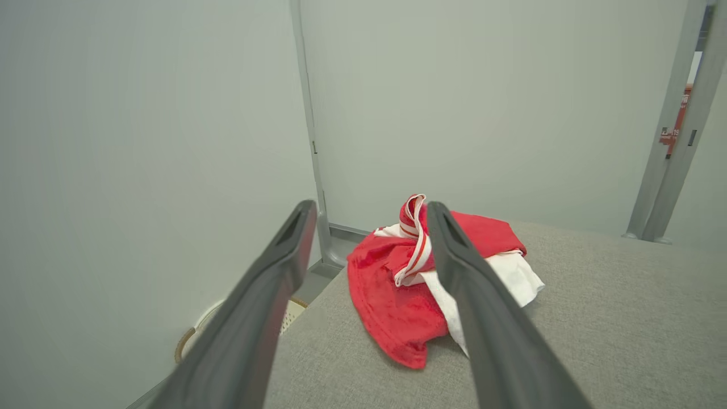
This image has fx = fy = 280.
How far from the camera would you say the garment at (392,289) is in cm? Format: JSON
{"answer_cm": 31.3}
Compare pixel (369,21) with pixel (524,90): which one is closer to the camera? Format: JSON
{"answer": "pixel (524,90)"}
I need to know: is pixel (420,181) nearer the camera than pixel (618,197) is? Format: JSON
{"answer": false}
How far do you reckon pixel (524,90) is from the garment at (392,289) in cm? Format: JSON
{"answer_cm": 62.2}
In this image, is pixel (662,325) over 60 cm away from the camera? Format: JSON
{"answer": false}
Need to know if pixel (86,190) is further from the camera than pixel (668,304). Format: JSON
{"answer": true}
Between pixel (662,325) and pixel (668,304), what's the distance in cm? Format: JSON
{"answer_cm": 4.0}
What's the straight distance from pixel (618,197) over to pixel (86,190) in cm? Format: JSON
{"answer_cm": 108.0}
